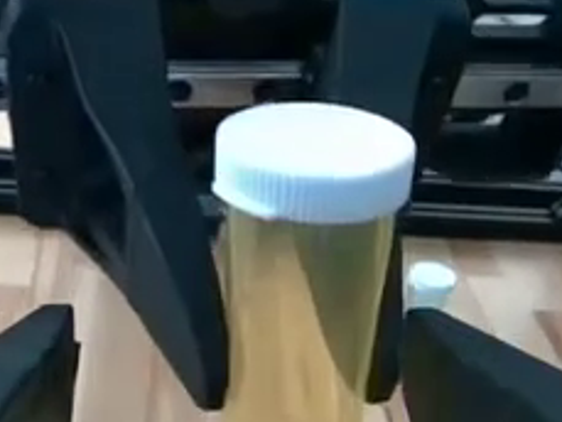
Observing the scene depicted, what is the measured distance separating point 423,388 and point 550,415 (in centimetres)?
2.5

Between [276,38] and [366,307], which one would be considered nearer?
[366,307]

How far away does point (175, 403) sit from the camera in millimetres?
450

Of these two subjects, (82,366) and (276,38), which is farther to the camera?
(82,366)

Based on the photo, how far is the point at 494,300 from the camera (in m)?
0.588

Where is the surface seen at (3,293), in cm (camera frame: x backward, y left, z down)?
(-51.0, 18.4, 5.5)

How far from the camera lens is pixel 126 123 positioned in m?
0.145

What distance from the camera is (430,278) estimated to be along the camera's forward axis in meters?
0.491

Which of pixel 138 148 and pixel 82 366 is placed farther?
pixel 82 366

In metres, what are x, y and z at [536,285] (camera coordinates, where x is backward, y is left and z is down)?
(-0.612, -0.185, 0.055)

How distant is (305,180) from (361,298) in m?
0.020

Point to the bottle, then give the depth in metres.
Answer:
(305, 322), 0.111 metres

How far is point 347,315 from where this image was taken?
11.2 centimetres

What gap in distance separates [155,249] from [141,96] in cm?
3.4

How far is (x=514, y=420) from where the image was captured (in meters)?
0.082

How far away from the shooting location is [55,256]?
554mm

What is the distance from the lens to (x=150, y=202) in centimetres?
13.5

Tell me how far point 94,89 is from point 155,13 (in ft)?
0.082
